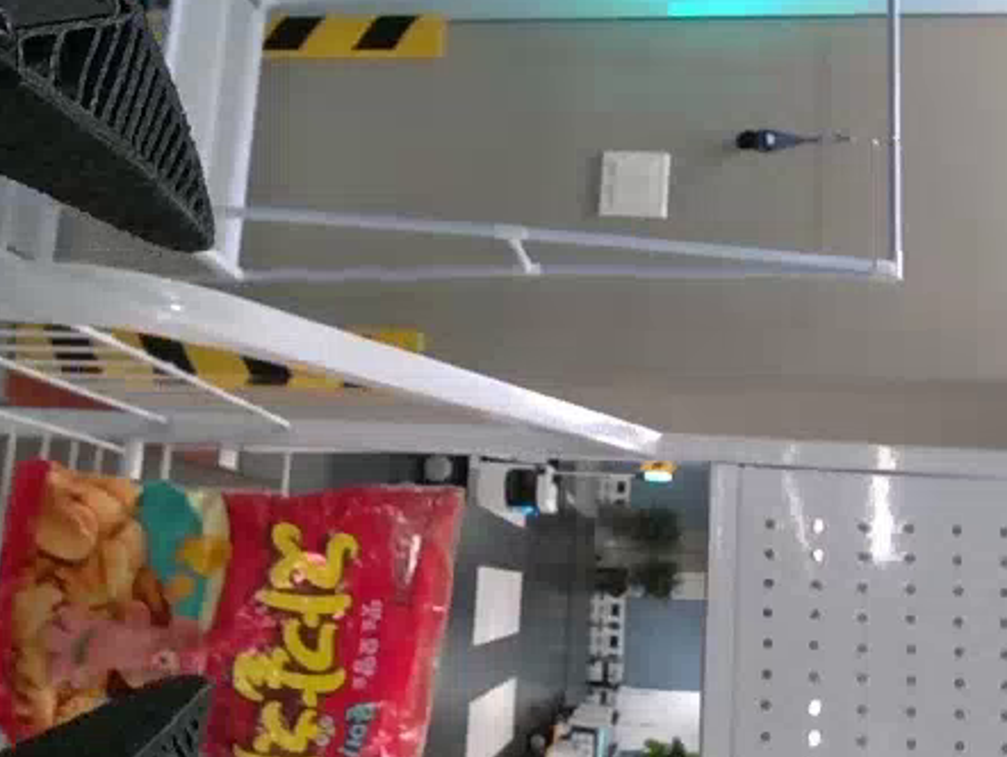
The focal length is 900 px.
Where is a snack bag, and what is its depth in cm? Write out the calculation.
Pixel: (326, 635)
Endpoints: (216, 626), (435, 655)
Apparent span = √((435 − 216)² + (655 − 626)²) = 221 px
True span ≈ 11.6 cm
Depth = focal length × true span / apparent span = 900 × 11.6 / 221 = 47.2 cm
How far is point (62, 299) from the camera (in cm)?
27.1
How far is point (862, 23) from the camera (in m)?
1.606
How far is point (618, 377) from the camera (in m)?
1.553
